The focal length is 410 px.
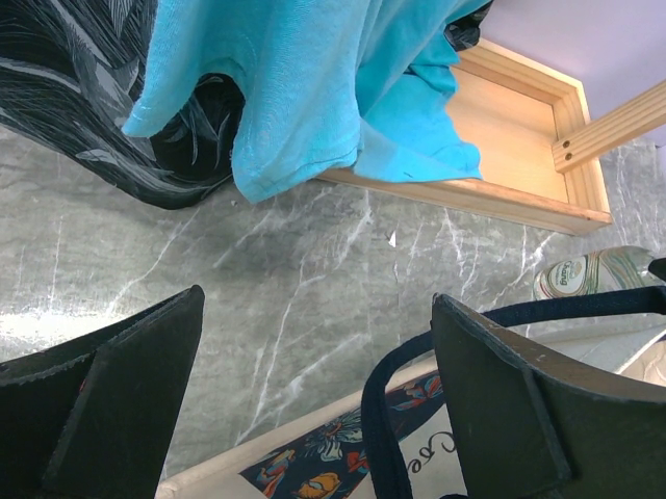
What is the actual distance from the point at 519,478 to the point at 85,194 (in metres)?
0.37

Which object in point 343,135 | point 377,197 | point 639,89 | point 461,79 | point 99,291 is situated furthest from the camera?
point 639,89

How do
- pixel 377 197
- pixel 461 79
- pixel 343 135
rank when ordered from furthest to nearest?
pixel 461 79, pixel 377 197, pixel 343 135

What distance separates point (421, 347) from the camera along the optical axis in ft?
0.94

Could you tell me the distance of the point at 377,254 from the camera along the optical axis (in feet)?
1.46

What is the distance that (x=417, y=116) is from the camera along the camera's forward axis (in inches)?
19.92

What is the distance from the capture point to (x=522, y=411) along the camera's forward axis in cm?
7.7

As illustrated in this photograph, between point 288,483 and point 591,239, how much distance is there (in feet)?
1.89

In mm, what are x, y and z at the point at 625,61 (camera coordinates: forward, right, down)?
(596, 435, -282)

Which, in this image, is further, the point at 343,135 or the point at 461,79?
the point at 461,79

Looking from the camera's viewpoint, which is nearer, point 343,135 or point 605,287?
point 343,135

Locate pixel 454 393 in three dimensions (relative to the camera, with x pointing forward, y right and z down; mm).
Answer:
(120, 36, 42)

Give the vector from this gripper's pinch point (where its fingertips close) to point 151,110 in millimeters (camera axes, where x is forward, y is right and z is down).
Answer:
(0, -61, -70)

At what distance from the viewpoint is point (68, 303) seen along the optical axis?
0.32 metres

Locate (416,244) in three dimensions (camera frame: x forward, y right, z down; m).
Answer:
(0.470, 0.098, -0.008)

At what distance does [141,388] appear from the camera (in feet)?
0.34

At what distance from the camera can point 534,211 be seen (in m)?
0.51

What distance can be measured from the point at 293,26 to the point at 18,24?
0.13 metres

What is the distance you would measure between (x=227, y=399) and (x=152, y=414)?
25.0cm

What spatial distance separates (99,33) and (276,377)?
28.7 centimetres

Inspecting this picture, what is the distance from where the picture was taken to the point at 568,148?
0.59 meters

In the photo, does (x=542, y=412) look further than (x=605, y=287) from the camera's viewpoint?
No

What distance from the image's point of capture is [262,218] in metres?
0.40

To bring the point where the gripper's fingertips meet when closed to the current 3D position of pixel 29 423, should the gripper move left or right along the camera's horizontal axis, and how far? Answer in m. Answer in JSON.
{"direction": "left", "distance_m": 0.043}

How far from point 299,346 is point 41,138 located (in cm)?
25.5

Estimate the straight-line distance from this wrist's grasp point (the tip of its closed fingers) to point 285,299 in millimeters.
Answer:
243

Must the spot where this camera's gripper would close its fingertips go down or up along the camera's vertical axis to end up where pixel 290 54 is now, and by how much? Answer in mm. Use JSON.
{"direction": "up", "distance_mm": 93}
